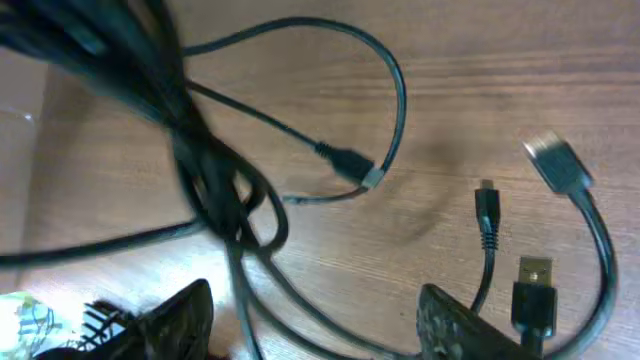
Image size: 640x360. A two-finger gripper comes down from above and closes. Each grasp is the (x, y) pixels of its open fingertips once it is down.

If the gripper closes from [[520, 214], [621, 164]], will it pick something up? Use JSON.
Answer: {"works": true}

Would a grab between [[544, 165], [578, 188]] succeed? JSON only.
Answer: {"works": false, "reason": "too_narrow"}

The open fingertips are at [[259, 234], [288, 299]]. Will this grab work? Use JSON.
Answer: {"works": true}

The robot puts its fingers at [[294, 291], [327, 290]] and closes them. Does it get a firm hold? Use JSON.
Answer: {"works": false, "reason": "misses"}

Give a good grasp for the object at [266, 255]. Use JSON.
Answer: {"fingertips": [[260, 271], [289, 266]]}

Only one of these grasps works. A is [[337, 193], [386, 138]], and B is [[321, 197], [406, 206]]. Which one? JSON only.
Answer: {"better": "A", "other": "slips"}

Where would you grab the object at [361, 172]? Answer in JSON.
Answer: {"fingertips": [[353, 193], [372, 145]]}

